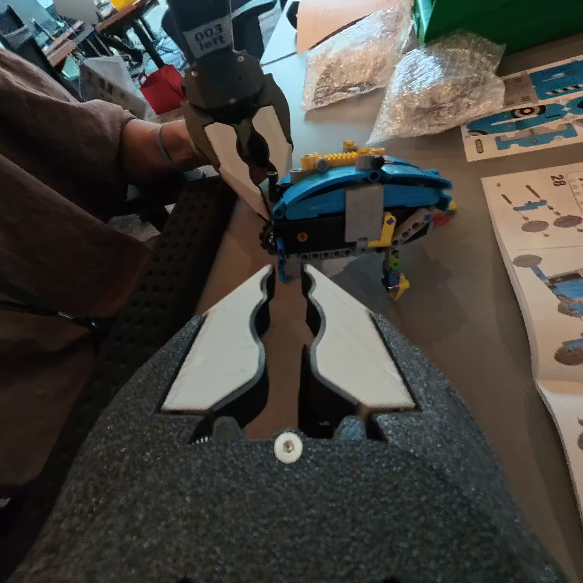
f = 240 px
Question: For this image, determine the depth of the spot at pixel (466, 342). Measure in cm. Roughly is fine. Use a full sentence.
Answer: The camera sees the spot at pixel (466, 342) at a depth of 18 cm.

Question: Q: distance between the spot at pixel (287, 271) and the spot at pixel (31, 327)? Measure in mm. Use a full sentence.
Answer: The spot at pixel (287, 271) and the spot at pixel (31, 327) are 295 mm apart.

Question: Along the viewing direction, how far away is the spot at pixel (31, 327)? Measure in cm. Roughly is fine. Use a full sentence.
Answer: The spot at pixel (31, 327) lies at roughly 28 cm from the camera.

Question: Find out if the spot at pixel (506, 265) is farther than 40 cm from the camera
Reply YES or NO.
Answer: NO

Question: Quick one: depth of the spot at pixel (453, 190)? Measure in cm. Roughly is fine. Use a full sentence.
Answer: From the viewpoint of this photo, the spot at pixel (453, 190) is 24 cm away.

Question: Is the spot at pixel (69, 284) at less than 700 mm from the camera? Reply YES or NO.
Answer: YES

